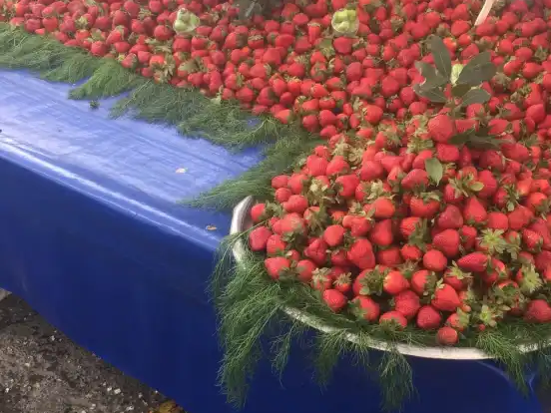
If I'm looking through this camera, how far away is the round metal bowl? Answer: roughly 1.05 meters
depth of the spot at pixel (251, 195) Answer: roughly 1.29 meters
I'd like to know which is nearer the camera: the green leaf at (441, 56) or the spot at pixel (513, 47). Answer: the green leaf at (441, 56)
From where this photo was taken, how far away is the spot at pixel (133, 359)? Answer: roughly 1.50 meters
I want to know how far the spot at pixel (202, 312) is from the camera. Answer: roughly 1.31 meters
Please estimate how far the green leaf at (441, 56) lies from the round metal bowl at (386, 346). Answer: roughly 0.41 meters
